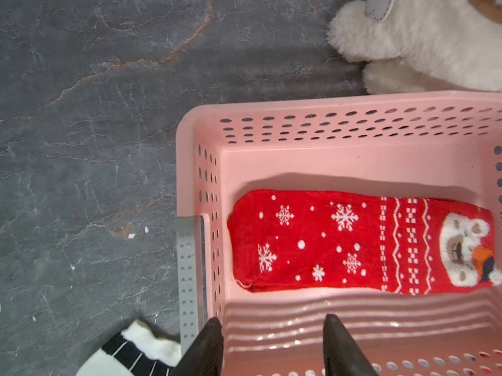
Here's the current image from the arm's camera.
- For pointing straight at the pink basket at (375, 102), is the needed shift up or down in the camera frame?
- Direction: up.
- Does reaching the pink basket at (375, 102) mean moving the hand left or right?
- Right for the pink basket at (375, 102).
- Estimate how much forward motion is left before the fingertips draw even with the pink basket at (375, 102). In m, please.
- About 0.107 metres.
